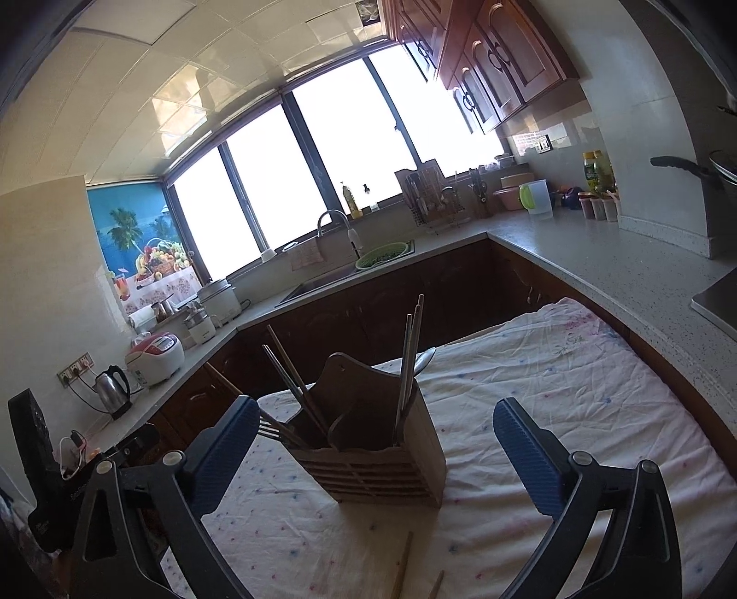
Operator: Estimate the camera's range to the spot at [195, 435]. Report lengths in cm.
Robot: 102.3
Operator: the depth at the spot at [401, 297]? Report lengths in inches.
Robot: 53.5
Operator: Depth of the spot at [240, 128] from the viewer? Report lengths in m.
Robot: 1.728
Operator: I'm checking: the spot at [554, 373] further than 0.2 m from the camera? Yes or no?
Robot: yes
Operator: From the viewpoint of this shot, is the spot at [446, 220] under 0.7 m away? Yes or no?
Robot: no
